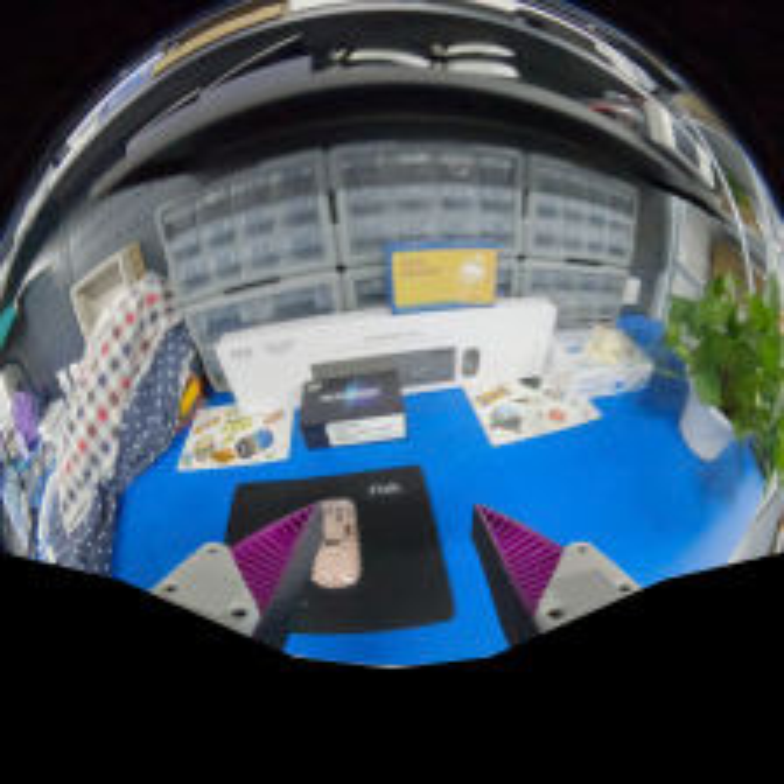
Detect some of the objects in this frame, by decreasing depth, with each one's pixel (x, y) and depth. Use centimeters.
clear plastic drawer cabinet: [582, 295], 49.8 cm
white keyboard box: [428, 351], 45.7 cm
sticker sheet: [512, 411], 45.5 cm
sticker sheet: [218, 439], 45.1 cm
clear plastic drawer cabinet: [365, 288], 44.9 cm
clear plastic drawer cabinet: [302, 295], 44.5 cm
white tissue pack: [593, 362], 43.1 cm
black box: [369, 407], 41.3 cm
clear plastic drawer cabinet: [572, 211], 38.6 cm
yellow box: [425, 274], 38.4 cm
clear plastic drawer cabinet: [271, 222], 36.7 cm
clear plastic drawer cabinet: [383, 194], 36.2 cm
black mouse pad: [404, 582], 27.2 cm

